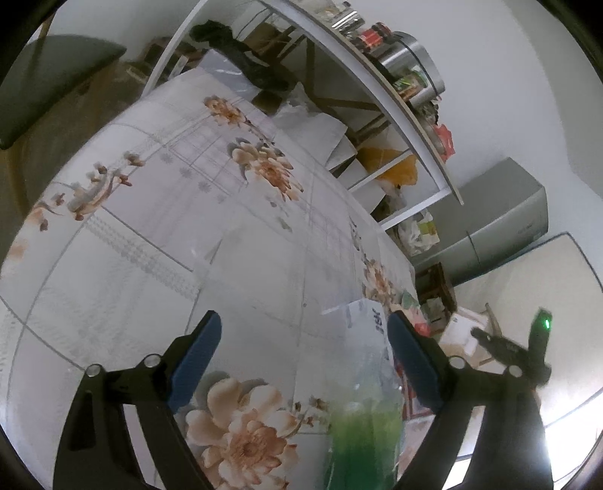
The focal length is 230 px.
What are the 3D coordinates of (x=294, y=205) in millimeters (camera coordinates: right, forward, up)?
(-9, 307, 65)

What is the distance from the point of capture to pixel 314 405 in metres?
0.175

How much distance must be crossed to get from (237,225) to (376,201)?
1.590 meters

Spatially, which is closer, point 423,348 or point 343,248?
point 423,348

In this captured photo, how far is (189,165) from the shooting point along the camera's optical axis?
0.198 m

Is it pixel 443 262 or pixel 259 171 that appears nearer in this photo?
pixel 259 171

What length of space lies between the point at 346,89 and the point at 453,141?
1.079 metres

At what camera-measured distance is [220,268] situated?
178 millimetres

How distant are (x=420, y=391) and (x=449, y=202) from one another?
233.5 cm

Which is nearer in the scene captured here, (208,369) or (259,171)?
(208,369)

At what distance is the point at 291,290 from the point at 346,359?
0.336 ft

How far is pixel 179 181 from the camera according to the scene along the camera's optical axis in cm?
18.2

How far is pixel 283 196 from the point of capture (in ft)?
0.976

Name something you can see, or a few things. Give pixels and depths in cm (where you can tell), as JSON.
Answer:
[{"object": "floral table", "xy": [158, 241], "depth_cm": 14.5}, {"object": "green-tinted bottle", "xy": [364, 434]}]

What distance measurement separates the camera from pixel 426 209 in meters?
2.010

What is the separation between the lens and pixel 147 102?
18.7cm

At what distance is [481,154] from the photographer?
5.088 feet

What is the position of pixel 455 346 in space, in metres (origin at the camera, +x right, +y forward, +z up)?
(0.253, 0.295, -0.151)
